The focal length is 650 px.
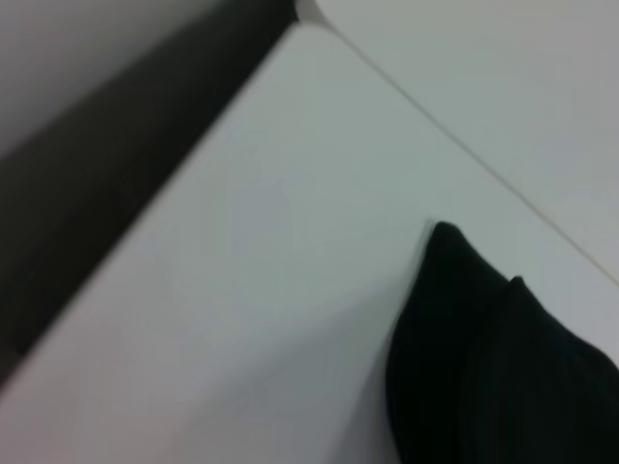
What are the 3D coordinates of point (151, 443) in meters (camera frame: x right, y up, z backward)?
(-0.051, -0.068, -0.209)

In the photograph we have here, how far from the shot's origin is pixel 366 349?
0.282m

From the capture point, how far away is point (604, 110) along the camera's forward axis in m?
0.568

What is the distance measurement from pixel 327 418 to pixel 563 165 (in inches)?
12.02

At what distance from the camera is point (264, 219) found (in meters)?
0.283

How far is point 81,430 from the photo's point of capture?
199 millimetres

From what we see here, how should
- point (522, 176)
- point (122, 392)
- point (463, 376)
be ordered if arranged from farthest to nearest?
point (522, 176), point (463, 376), point (122, 392)

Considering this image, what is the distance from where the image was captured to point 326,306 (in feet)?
0.919

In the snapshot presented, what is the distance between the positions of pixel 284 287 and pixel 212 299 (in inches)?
1.42

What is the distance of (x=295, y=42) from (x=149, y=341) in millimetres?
201

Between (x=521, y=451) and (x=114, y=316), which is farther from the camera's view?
(x=521, y=451)

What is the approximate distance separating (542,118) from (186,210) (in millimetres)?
326

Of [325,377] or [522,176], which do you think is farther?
[522,176]

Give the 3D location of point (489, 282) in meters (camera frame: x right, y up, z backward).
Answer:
(0.098, -0.028, -0.356)

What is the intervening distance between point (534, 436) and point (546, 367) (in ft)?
0.149

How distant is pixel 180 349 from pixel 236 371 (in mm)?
23

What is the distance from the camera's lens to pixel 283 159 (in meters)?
0.309

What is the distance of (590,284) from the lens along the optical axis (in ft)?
1.362

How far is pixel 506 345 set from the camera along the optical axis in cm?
34.0

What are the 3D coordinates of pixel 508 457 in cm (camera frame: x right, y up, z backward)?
(9.3, -10.6, -30.6)

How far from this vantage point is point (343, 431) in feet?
0.835

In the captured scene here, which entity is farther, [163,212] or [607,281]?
[607,281]

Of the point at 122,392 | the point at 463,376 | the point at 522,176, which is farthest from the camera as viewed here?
the point at 522,176
